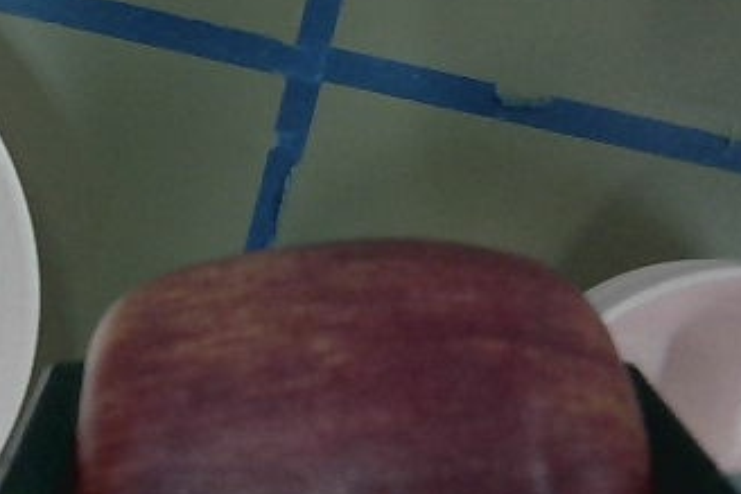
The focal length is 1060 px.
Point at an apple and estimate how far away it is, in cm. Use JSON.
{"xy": [364, 452], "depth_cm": 11.7}
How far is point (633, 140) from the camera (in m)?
0.307
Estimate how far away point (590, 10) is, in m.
0.299
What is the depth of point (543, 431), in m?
0.119
